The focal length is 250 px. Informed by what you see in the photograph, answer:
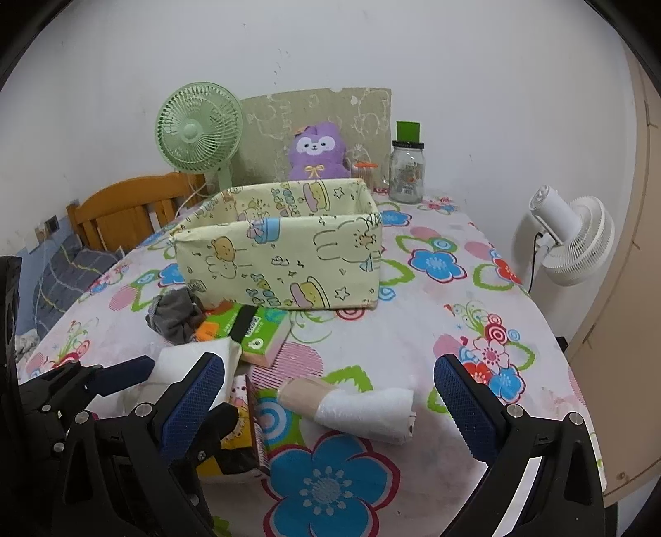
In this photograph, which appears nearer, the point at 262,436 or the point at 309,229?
the point at 262,436

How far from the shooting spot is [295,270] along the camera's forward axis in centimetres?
22.3

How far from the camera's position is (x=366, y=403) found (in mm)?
151

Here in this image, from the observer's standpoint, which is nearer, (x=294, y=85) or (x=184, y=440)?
(x=184, y=440)

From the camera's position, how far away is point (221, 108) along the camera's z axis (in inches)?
15.51

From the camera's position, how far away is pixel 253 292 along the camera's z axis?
239 millimetres

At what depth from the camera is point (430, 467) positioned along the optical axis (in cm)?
12.3

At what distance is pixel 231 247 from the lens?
0.206 m

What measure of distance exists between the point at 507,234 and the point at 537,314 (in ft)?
1.910

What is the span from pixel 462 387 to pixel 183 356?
0.179m

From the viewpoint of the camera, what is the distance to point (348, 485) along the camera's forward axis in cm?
12.0

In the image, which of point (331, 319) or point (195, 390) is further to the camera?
point (331, 319)

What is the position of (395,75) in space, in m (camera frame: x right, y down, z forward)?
(0.173, -0.531, 0.474)

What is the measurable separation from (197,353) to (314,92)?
66.4 centimetres

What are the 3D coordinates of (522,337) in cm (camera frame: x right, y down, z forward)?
(20.0, 5.6, 20.2)

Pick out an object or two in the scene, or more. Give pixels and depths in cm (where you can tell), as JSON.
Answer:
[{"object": "glass jar", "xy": [408, 174]}, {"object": "white fan", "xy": [574, 244]}, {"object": "white wrap", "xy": [351, 407], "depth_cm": 15.0}, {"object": "floral tablecloth", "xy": [413, 343], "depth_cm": 21.4}, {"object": "purple plush toy", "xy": [318, 151], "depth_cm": 53.1}, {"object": "green desk fan", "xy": [198, 128], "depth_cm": 40.2}]

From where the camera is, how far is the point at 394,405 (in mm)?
146

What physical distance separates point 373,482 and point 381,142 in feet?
2.268
